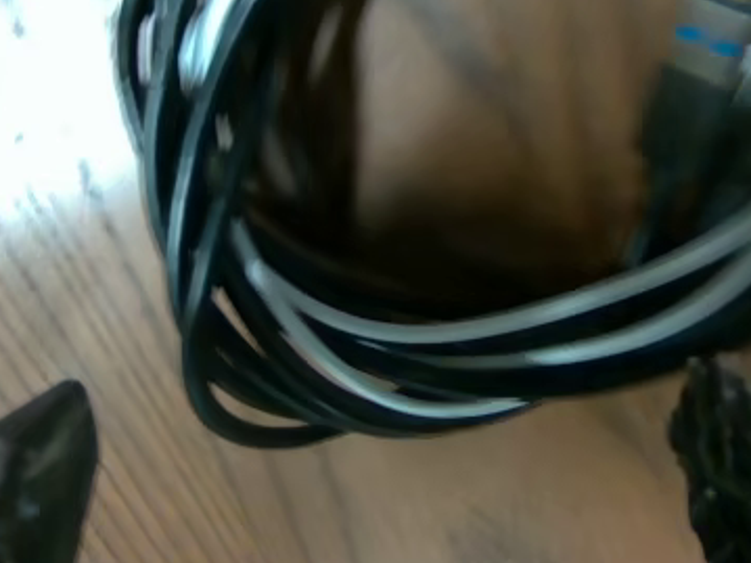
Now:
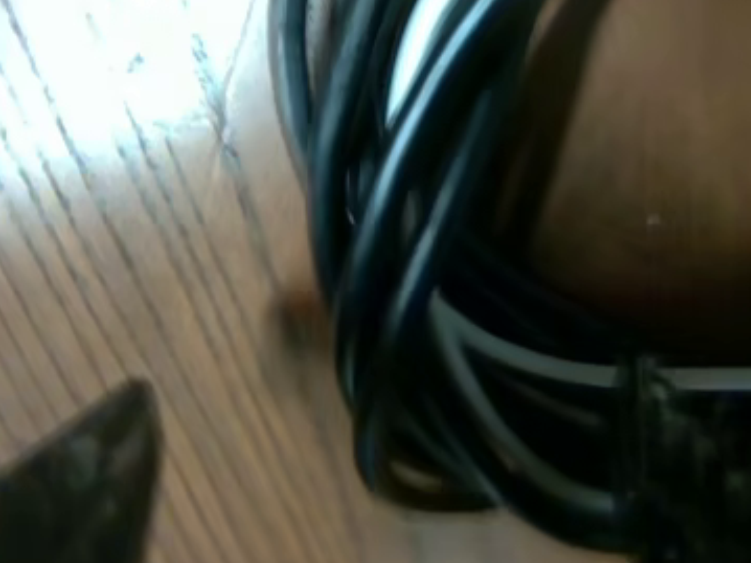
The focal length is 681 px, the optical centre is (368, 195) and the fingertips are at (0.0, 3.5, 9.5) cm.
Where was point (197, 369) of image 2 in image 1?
[93, 362]
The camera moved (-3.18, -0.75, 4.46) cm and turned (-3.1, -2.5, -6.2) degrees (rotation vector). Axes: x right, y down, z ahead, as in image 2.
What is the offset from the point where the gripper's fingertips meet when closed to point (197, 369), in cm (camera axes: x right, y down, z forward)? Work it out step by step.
Match in image 1: (93, 362)
Lens distortion: small
With the camera's turn undone = (93, 362) rotated by (3.1, 2.5, 6.2) degrees = (116, 293)
Shift in x = 116 - 197 = -81 px
Pixels from centre = 116 - 368 = -252 px
Depth = (focal length × move right - pixels from centre × move ahead) / shift = (681 × (-3.18) - (-252) × 4.46) / (-81) = (-2165.58 - (-1123.92)) / (-81) = -1041.66 / (-81) = 12.9 cm
Right of the camera = (x - centre x) × depth / focal length = (197 - 368) × 12.9 / 681 = -3.2 cm
Down from the camera = (y - centre y) × depth / focal length = (369 - 195) × 12.9 / 681 = 3.3 cm
Offset = (right, down, depth) - fingertips = (-3.2, 3.3, 12.9) - (0.0, 3.5, 9.5) = (-3.2, -0.2, 3.4) cm
Is that point where the fingertips would close? no
